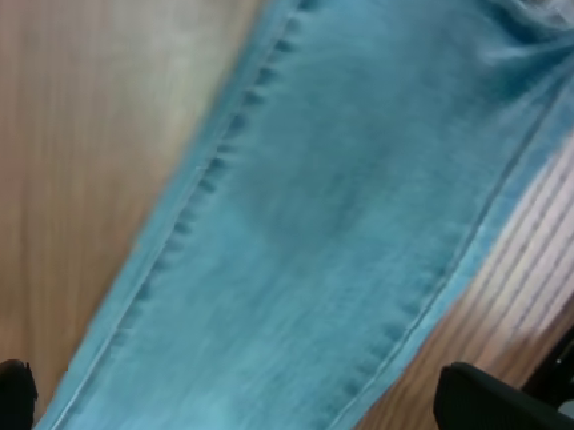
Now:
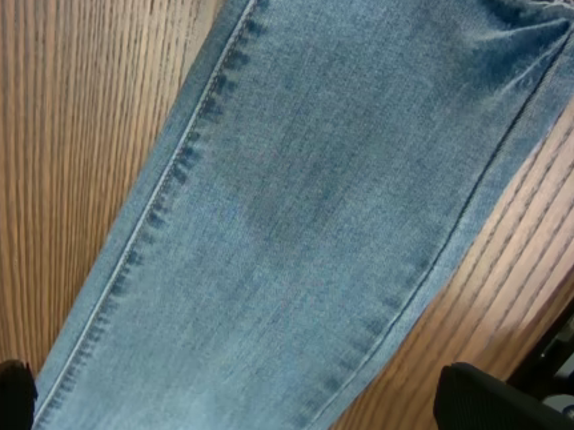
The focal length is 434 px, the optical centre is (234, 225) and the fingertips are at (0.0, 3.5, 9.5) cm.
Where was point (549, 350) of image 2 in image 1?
[565, 356]
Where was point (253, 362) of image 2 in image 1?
[273, 368]
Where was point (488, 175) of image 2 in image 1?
[505, 185]
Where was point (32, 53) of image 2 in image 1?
[67, 70]
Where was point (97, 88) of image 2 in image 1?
[129, 103]
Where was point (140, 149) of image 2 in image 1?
[168, 161]
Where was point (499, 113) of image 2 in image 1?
[515, 127]
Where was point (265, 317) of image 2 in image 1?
[286, 324]
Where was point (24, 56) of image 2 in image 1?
[60, 73]
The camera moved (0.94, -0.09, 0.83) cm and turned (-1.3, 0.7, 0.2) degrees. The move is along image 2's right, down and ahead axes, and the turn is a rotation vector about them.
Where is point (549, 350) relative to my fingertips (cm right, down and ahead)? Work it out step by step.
In image 1: (565, 356)
Lens distortion: small
Without the rotation = (565, 356) rotated by (1.3, -0.7, -0.2) degrees = (555, 343)
Disparity in y = 343 - 350 = -7 px, too small to triangulate
Depth: about 21.2 cm
Right of the camera: about 15.6 cm
Down from the camera: about 6.2 cm
From the fingertips = (right, down, depth) - fingertips = (15.6, 6.2, 21.2) - (0.0, 3.5, 9.5) = (15.6, 2.7, 11.7) cm
Would the fingertips close on that exact spot? no
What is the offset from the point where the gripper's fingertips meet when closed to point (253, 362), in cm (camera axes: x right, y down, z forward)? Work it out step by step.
In image 1: (273, 368)
Lens distortion: small
Without the rotation = (273, 368) rotated by (1.3, -0.7, -0.2) degrees = (268, 357)
Disparity in x = 268 - 253 = 15 px
Pixels from centre = 268 - 234 = 34 px
Depth = (focal length * move right - pixels from centre * move ahead) / disparity = (434 * 0.94 - 34 * 0.83) / 15 = (407.96 - 28.22) / 15 = 379.74 / 15 = 25.3 cm
Right of the camera = (x - centre x) * depth / focal length = (253 - 234) * 25.3 / 434 = 1.1 cm
Down from the camera = (y - centre y) * depth / focal length = (362 - 225) * 25.3 / 434 = 8.0 cm
From the fingertips = (right, down, depth) - fingertips = (1.1, 8.0, 25.3) - (0.0, 3.5, 9.5) = (1.1, 4.5, 15.8) cm
Would the fingertips close on that exact spot? no
